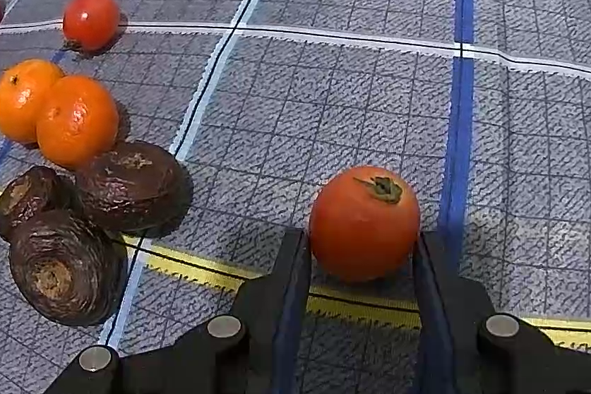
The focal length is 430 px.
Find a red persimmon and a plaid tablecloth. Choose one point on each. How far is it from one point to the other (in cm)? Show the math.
Red persimmon: at (364, 222), depth ≈ 10.7 cm
Plaid tablecloth: at (504, 6), depth ≈ 19.5 cm
Offset across the image ≈ 10.8 cm
Depth offset = 19.5 - 10.7 = 8.8 cm
Total distance = √(offset across the image² + depth offset²) = √(10.8² + 8.8²) = 13.9 cm
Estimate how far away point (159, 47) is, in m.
0.191
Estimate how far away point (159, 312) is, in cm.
12.5
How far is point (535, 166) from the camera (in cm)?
14.9
